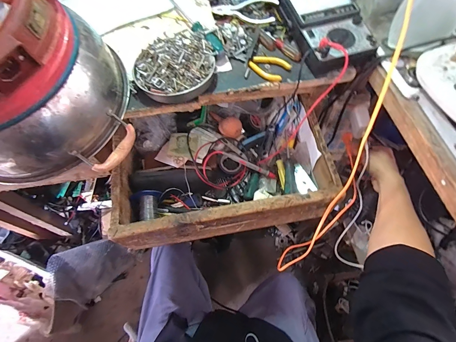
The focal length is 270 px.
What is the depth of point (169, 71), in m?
0.45
